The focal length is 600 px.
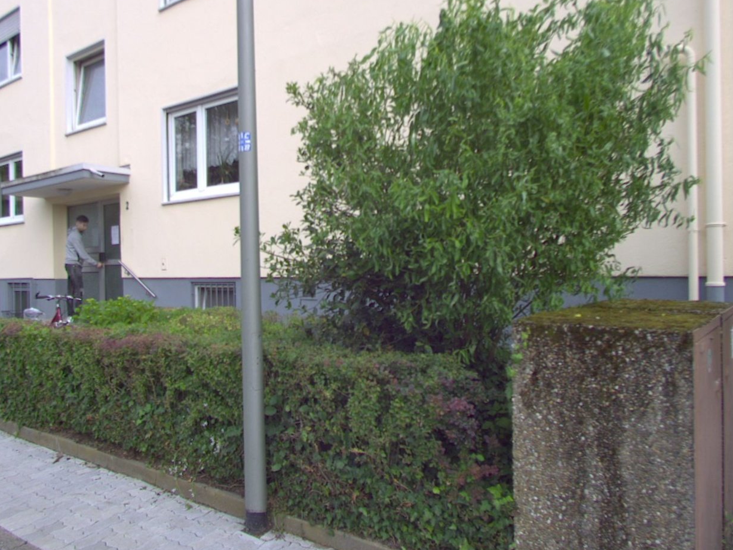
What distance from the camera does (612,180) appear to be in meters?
2.86

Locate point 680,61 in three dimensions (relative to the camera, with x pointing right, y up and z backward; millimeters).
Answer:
(1546, 1035, -3120)

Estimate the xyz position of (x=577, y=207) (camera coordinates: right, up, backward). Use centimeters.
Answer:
(95, 30, -281)

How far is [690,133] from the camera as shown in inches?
121

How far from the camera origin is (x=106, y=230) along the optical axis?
9720mm

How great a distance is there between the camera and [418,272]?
298 centimetres

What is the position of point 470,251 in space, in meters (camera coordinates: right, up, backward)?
(0.47, 0.10, -2.78)

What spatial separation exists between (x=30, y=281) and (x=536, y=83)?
35.3 ft

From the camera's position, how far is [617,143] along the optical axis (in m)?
2.69

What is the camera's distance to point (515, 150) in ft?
9.24

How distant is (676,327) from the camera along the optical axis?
7.15ft

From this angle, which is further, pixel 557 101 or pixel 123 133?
pixel 123 133

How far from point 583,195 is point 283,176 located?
4.77 m

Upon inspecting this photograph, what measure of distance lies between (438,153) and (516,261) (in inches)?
35.3

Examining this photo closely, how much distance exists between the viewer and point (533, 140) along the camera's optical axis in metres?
2.85

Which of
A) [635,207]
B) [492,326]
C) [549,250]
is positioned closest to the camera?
[549,250]

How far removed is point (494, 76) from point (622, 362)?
3144 mm

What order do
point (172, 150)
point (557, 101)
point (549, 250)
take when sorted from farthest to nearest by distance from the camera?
point (172, 150) → point (549, 250) → point (557, 101)

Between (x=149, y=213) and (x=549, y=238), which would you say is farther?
(x=149, y=213)

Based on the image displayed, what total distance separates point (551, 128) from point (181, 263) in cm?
638

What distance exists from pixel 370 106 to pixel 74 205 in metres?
8.98

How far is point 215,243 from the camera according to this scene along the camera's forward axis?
775 centimetres

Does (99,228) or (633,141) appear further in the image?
(99,228)
